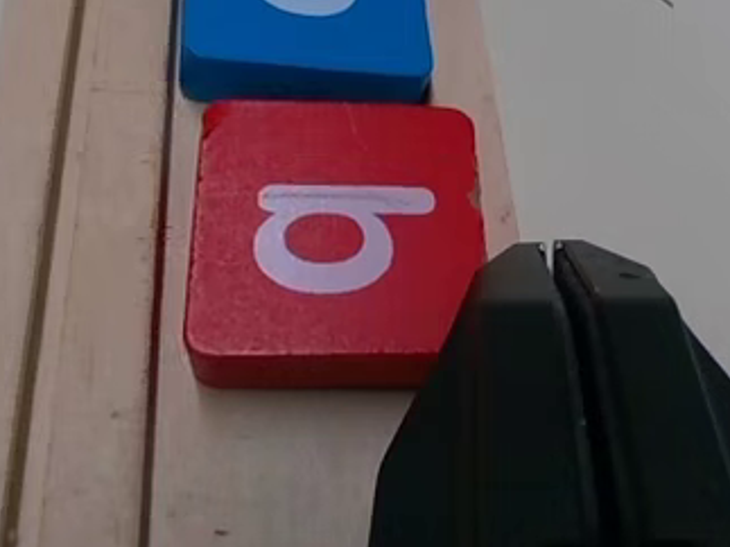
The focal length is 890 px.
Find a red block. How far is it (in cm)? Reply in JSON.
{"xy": [335, 258], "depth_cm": 9.6}
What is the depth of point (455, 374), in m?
0.071
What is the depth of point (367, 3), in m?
0.106
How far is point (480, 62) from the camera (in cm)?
11.9
